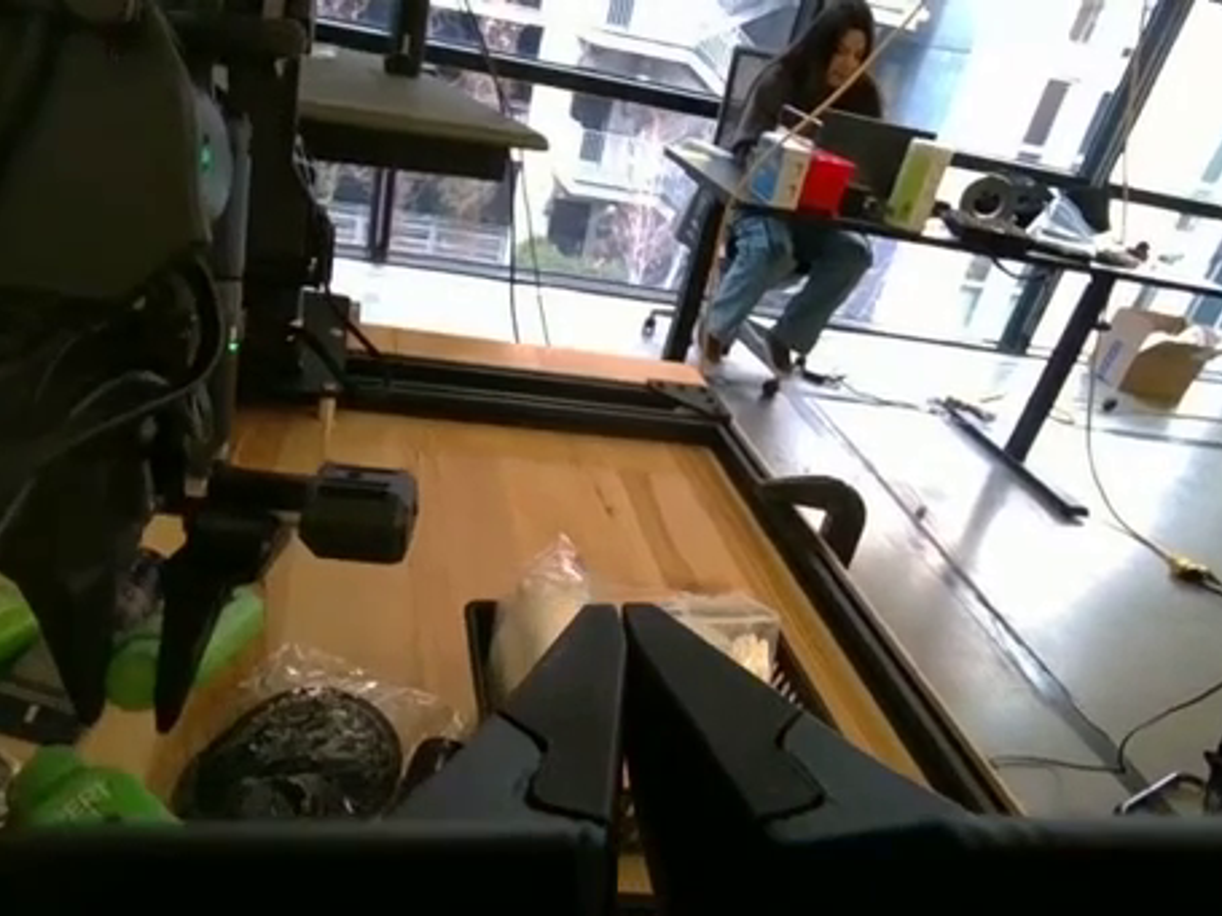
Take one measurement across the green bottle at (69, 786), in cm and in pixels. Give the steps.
True size ≈ 5.1 cm
Edges: (8, 787), (142, 785)
Apparent size = √((142 − 8)² + (787 − 785)²) = 134 px
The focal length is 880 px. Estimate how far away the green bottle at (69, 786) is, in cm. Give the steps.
Depth = focal length × true size ÷ apparent size = 880 × 5.1 ÷ 134 = 33.5 cm
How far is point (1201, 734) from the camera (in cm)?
190.2
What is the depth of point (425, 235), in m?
3.502
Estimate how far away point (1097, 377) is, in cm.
383.5
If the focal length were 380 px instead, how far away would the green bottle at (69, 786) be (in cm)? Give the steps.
Depth = focal length × true size ÷ apparent size = 380 × 5.1 ÷ 134 = 14.5 cm
